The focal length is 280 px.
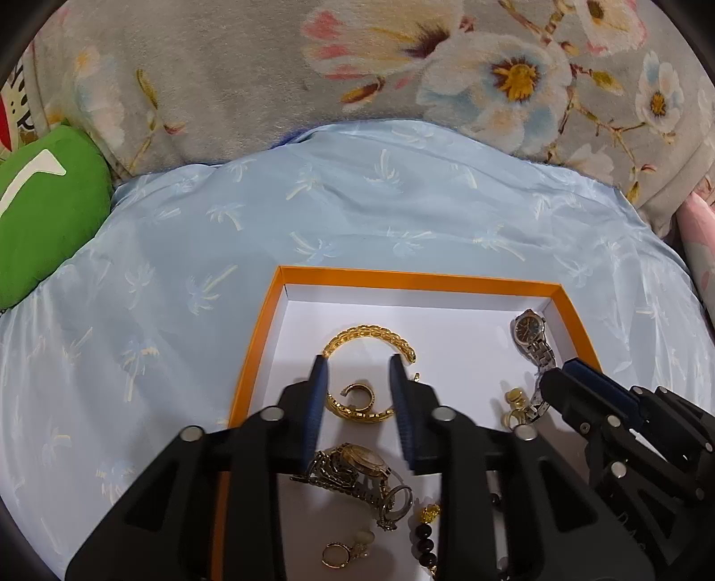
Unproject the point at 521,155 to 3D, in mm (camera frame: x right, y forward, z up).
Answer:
(246, 323, 202)

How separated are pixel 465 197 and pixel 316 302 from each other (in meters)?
0.18

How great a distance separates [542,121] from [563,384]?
0.37 meters

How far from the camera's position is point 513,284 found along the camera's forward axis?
0.554 ft

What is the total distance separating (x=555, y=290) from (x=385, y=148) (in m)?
0.22

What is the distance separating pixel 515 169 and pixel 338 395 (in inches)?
12.90

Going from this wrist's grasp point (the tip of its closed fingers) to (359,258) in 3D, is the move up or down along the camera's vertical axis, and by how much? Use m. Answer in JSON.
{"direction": "up", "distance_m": 0.060}

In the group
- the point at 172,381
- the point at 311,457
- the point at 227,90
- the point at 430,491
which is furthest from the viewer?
the point at 227,90

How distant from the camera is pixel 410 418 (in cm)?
8.0

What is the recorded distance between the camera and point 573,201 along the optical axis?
0.27 meters

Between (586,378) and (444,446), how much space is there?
0.10 metres

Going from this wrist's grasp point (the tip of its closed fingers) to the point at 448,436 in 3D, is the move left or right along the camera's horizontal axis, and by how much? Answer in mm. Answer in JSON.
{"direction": "right", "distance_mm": 26}

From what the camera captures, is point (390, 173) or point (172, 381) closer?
point (172, 381)

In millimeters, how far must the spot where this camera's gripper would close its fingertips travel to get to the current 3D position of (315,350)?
40

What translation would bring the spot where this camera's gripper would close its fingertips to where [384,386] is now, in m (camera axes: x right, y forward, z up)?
(0.015, 0.016, -0.019)

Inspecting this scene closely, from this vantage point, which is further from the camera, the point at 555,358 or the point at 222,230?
the point at 222,230

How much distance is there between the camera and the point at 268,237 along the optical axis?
22.6cm

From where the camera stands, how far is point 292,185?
0.881 ft

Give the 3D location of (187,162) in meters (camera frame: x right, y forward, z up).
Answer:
(-0.249, 0.313, 0.186)

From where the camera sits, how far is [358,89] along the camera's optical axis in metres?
0.27

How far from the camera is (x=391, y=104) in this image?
0.28 m

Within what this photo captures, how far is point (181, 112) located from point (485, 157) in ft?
1.30

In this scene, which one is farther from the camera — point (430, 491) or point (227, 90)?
point (227, 90)

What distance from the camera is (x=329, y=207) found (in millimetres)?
254

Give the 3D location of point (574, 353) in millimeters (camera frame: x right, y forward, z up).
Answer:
(148, 140, -43)

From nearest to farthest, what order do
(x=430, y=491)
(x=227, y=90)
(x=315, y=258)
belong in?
(x=430, y=491)
(x=315, y=258)
(x=227, y=90)

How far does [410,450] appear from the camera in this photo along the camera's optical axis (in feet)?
0.23
